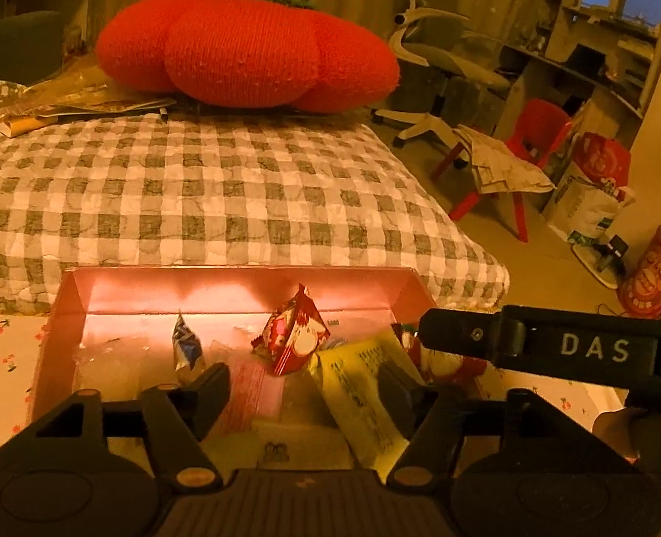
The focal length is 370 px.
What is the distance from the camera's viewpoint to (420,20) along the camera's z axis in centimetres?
132.4

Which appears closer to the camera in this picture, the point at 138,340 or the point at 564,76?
the point at 138,340

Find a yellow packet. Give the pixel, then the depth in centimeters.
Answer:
(356,393), 18.3 centimeters

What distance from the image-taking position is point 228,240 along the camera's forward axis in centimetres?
25.2

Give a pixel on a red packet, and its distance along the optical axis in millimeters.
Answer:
[292,338], 196 millimeters

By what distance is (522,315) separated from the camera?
0.346ft

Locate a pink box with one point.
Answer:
(228,289)

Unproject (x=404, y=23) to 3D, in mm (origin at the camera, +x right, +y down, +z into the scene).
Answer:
(342, -1073, 1329)

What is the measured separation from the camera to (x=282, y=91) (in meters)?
0.313

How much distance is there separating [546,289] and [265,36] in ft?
3.644

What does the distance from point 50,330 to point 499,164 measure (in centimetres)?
119.7

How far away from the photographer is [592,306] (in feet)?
3.487

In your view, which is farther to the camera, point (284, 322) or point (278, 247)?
point (278, 247)

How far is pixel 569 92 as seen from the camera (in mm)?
1428

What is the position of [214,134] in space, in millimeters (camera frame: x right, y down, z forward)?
(-106, -127, 318)

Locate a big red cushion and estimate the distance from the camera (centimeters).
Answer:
(248, 51), 27.2 centimeters

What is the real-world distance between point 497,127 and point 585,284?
1.145m

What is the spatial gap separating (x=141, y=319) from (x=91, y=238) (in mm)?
68

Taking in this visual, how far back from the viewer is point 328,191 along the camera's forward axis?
0.960 ft

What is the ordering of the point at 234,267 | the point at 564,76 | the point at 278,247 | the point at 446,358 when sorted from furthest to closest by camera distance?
the point at 564,76 → the point at 278,247 → the point at 234,267 → the point at 446,358

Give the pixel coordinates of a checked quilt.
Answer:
(188, 195)

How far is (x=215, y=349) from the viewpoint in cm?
23.4
